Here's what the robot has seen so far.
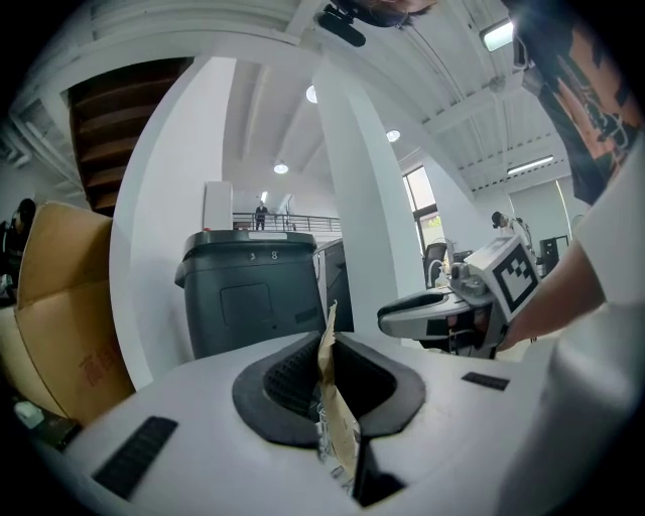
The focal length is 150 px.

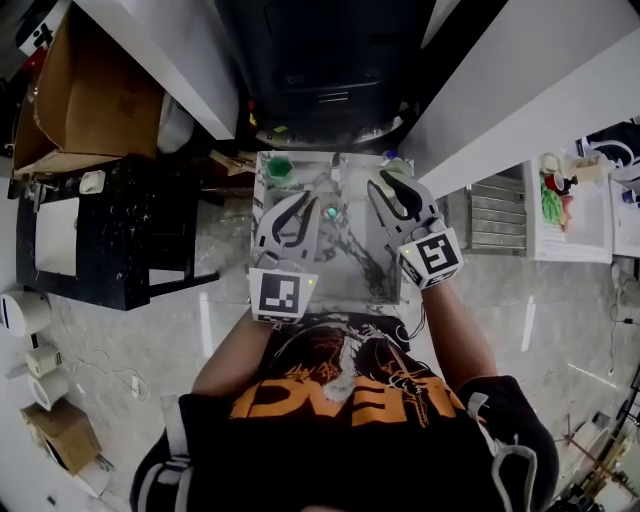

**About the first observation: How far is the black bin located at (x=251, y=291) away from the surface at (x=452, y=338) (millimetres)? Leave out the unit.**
520

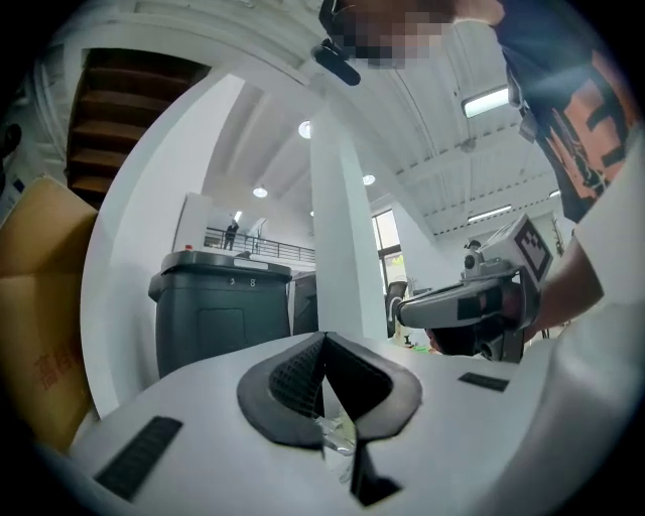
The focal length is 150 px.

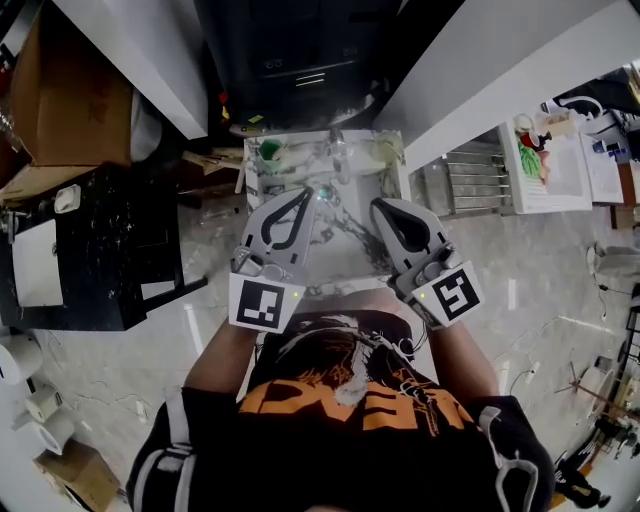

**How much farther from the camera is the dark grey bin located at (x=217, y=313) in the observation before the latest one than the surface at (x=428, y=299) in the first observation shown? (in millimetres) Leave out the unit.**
237

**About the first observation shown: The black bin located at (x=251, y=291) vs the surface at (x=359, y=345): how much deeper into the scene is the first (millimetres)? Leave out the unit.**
395

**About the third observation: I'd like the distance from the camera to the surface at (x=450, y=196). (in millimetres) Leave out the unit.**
2625

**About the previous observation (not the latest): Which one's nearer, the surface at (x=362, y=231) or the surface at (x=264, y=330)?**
surface at (x=264, y=330)

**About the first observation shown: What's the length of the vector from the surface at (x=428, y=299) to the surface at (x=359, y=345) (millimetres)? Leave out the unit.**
167

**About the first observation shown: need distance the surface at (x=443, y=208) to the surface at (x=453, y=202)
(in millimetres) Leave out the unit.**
354

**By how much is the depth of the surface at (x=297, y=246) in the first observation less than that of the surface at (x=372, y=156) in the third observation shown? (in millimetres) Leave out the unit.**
997

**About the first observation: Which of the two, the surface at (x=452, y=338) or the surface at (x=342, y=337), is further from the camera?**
surface at (x=452, y=338)

